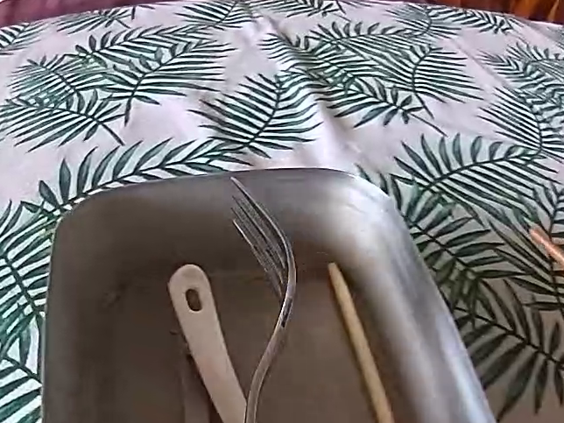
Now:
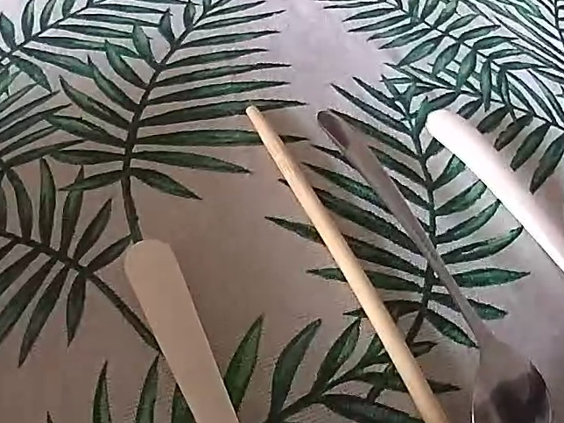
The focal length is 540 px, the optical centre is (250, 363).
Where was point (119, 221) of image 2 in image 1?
out of view
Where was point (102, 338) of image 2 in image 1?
out of view
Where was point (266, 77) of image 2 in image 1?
out of view
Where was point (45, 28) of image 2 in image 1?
[452, 171]
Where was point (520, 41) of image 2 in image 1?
out of view
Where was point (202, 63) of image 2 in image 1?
out of view
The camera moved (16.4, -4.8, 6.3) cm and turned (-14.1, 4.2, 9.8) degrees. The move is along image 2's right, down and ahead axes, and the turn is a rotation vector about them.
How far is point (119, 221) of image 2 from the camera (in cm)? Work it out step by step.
Match in image 1: out of view, so can't triangulate
Estimated depth: about 15.7 cm
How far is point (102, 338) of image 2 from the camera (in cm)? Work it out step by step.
Match in image 1: out of view, so can't triangulate
Estimated depth: about 14.3 cm
